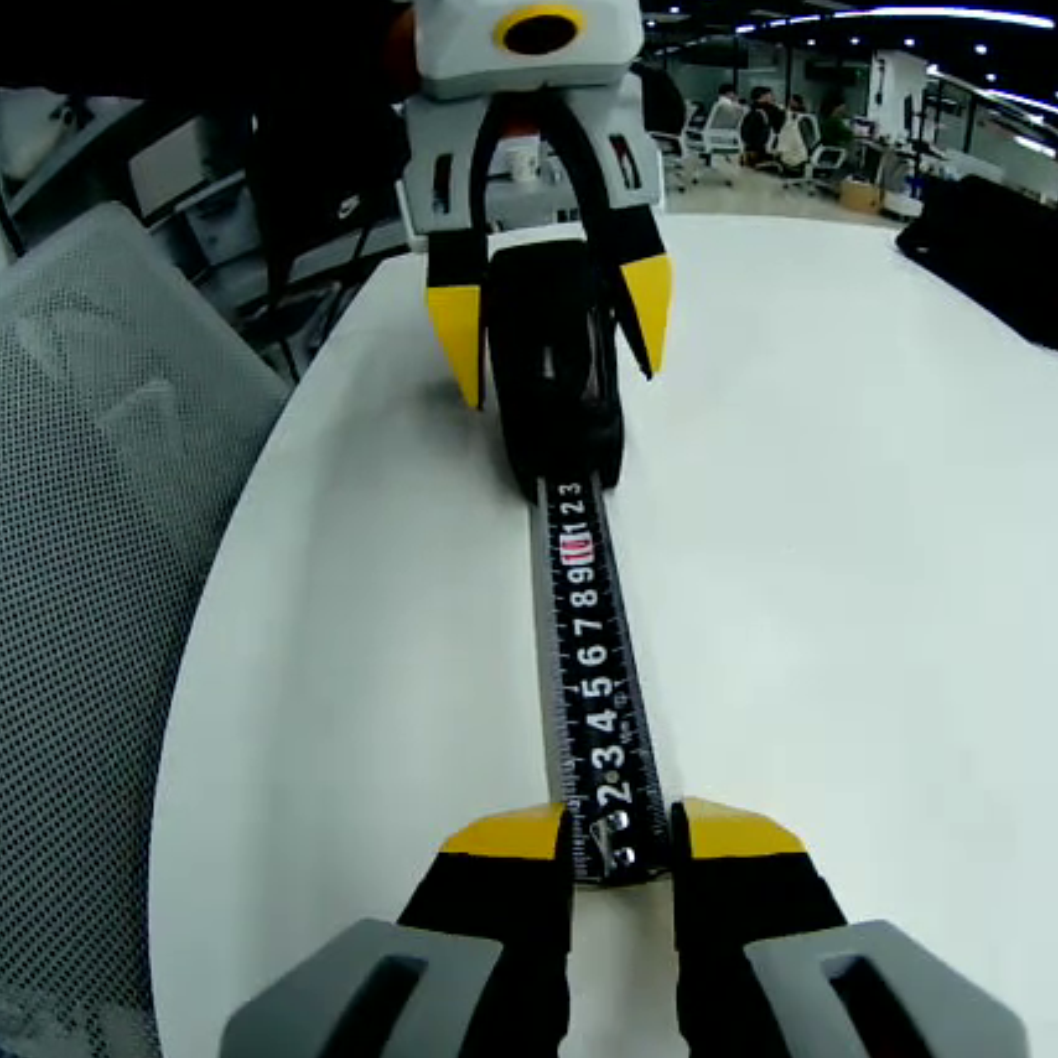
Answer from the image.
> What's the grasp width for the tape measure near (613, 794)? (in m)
approximately 0.024 m
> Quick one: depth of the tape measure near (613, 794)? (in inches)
approximately 4.7 in
